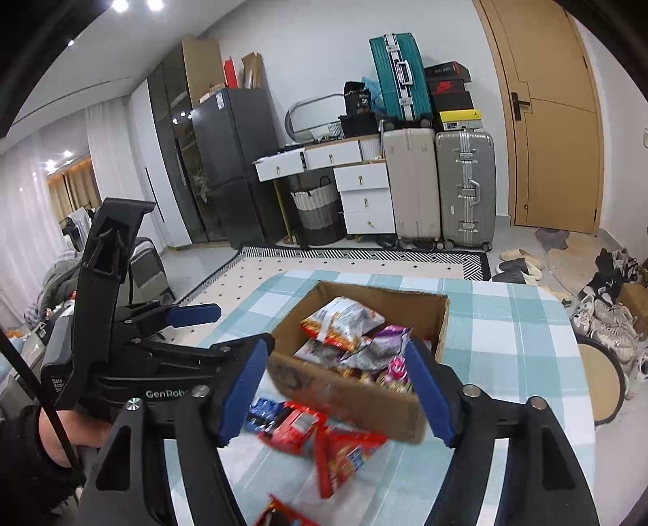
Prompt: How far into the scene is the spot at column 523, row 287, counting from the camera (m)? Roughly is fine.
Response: roughly 0.39 metres

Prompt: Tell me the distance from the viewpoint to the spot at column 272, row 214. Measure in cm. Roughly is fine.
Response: roughly 207 centimetres

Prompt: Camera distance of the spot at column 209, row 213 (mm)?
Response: roughly 2306 millimetres

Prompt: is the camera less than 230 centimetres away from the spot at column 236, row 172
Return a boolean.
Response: true

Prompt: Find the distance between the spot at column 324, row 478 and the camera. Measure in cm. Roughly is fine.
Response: roughly 18 centimetres

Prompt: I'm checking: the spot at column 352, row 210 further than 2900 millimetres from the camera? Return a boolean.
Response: false

